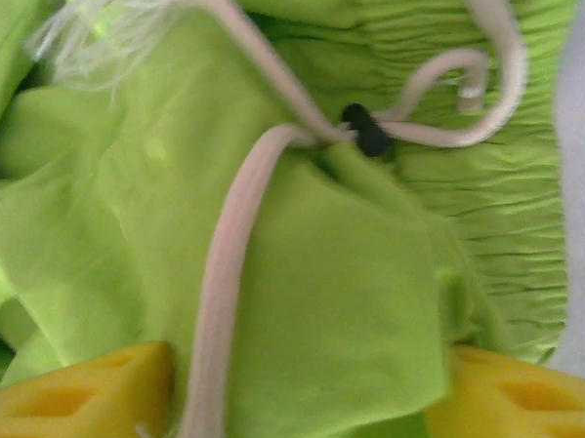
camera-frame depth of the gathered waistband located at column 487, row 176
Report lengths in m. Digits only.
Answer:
0.097
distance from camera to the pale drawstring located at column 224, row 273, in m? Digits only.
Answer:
0.072
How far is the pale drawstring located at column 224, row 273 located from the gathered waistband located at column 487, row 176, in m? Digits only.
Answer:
0.070
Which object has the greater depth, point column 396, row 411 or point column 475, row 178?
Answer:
point column 475, row 178
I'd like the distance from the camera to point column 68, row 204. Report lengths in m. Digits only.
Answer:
0.124
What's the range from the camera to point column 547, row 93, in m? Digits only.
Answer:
0.098
